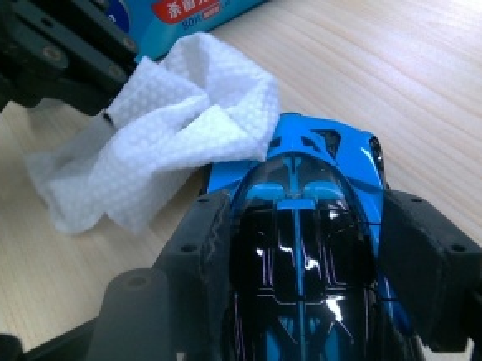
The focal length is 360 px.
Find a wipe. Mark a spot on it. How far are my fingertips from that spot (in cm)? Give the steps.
Where the fingertips would meet: at (302, 226), depth ~ 11.2 cm
Wipe: at (192, 111), depth ~ 14.2 cm
Forward = object depth - fingertip depth = 14.2 - 11.2 = 3.0 cm
Right of the fingertips ~ -4.1 cm
Down from the fingertips ~ -4.3 cm
Total distance = sqrt(forward**2 + right**2 + down**2) = sqrt(3.0**2 + (-4.1)**2 + (-4.3)**2) = 6.7 cm
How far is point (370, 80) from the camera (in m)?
0.19
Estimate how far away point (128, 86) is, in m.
0.13
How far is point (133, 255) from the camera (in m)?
0.14
